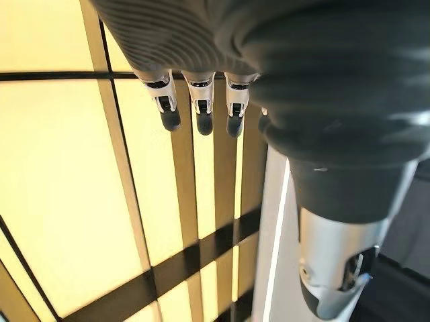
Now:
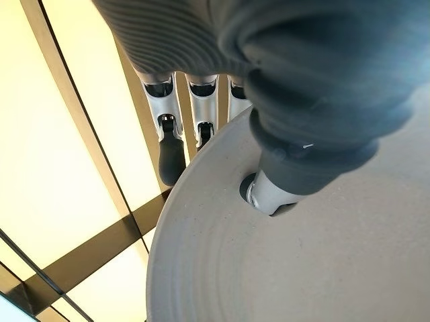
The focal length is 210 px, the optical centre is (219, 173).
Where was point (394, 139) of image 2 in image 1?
out of view
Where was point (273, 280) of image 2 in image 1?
out of view
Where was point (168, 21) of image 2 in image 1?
on the gripper
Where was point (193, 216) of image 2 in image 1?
out of view
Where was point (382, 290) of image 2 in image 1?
out of view
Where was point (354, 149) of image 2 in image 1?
on the gripper
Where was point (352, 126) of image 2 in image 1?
on the gripper
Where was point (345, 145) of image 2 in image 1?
on the gripper
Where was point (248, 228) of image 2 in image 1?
out of view
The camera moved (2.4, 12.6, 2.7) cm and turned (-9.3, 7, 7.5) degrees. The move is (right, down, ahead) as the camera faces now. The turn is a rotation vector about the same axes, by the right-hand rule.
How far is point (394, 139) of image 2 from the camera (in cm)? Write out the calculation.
In image 1: out of view, so can't triangulate
Estimated depth ~ 7.3 cm
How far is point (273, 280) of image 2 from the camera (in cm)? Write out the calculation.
In image 1: out of view, so can't triangulate
Estimated depth ~ 10.7 cm
